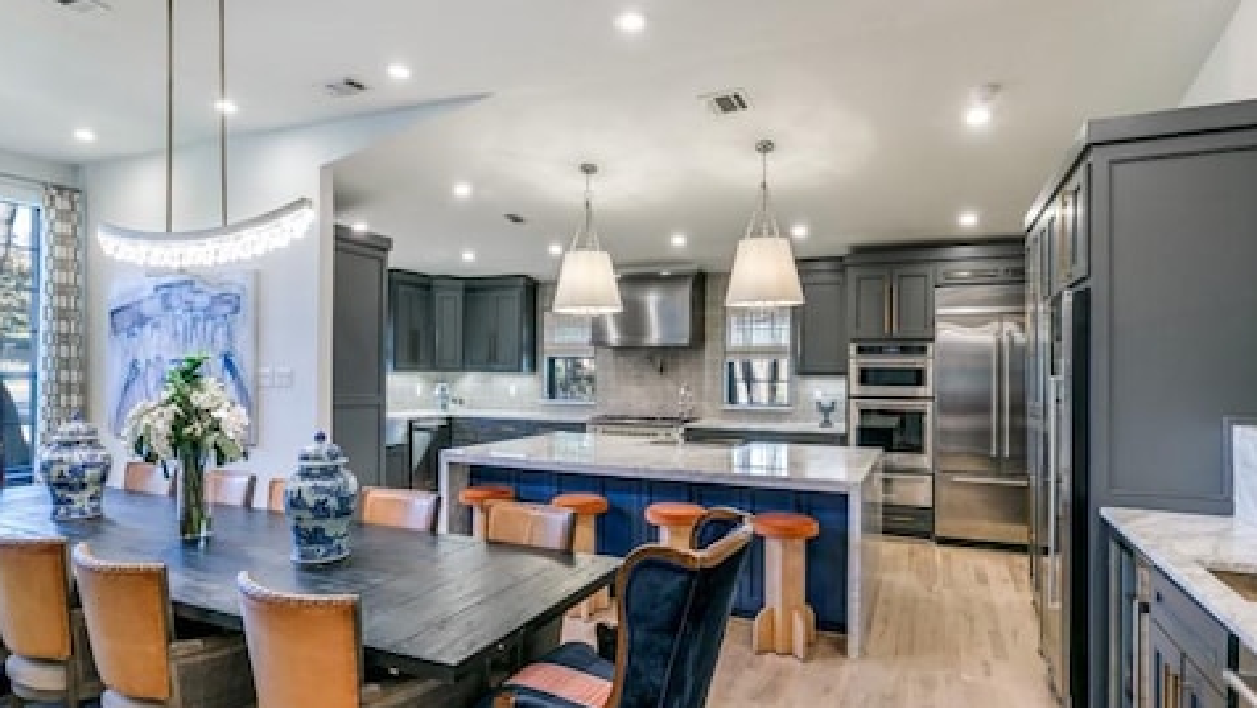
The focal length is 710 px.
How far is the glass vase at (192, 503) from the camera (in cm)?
280.5
